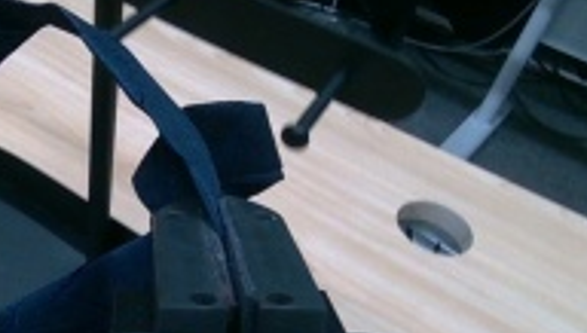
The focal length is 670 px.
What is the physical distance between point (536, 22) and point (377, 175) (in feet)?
4.141

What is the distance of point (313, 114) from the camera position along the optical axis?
0.653 ft

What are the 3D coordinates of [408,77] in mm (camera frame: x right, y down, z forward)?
(34, -27, 219)

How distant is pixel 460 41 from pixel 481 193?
5.464 feet

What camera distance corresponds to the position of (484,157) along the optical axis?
170.7 centimetres

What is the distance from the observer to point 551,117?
1912mm

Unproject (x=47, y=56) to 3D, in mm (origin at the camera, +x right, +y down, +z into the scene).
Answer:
(-194, -89, 510)

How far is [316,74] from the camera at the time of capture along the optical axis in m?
0.229

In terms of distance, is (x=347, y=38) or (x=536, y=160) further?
(x=536, y=160)

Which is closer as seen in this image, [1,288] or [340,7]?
[1,288]

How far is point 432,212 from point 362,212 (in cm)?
5.5

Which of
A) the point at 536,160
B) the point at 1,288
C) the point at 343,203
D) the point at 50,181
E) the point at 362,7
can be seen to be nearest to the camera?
the point at 1,288

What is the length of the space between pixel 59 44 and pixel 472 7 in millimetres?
1712

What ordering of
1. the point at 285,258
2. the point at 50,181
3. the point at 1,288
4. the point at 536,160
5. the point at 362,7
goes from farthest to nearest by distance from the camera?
the point at 362,7
the point at 536,160
the point at 50,181
the point at 1,288
the point at 285,258

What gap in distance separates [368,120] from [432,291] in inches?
6.62

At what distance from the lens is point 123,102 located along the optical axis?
0.485 metres

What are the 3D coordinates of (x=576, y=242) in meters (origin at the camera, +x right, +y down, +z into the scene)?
(0.182, 0.052, 0.479)

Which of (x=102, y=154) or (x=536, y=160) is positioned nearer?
(x=102, y=154)

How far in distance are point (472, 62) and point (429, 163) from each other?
162.7 centimetres

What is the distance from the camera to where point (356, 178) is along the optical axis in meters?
0.478

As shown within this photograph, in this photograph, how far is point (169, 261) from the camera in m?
0.091

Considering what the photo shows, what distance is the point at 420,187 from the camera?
19.14 inches

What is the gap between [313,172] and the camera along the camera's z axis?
47.4 cm
